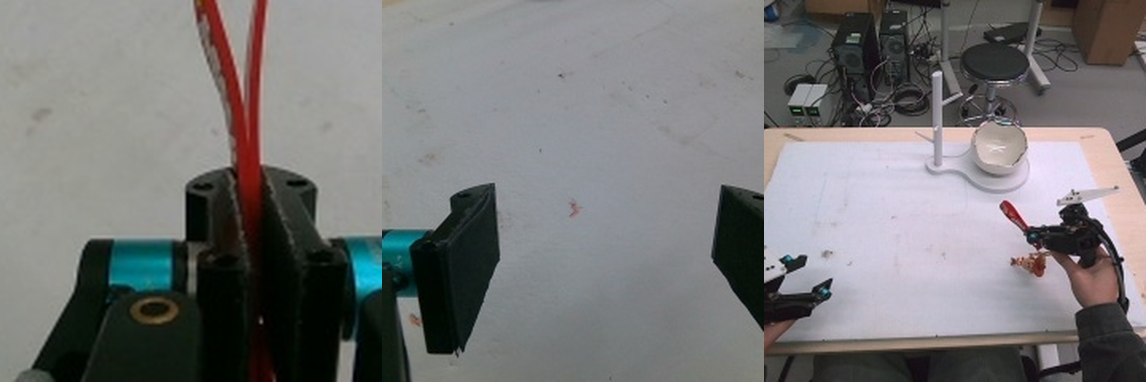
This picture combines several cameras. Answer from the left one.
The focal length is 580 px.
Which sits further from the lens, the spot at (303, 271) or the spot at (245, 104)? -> spot at (245, 104)
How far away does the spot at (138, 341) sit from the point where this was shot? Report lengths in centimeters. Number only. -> 6.5
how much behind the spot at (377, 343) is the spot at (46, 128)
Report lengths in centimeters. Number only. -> 18.9
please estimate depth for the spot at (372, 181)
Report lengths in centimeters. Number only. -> 20.9
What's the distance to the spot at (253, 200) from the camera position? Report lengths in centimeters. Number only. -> 10.3
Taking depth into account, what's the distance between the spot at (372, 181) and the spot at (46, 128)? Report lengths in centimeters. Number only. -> 14.0
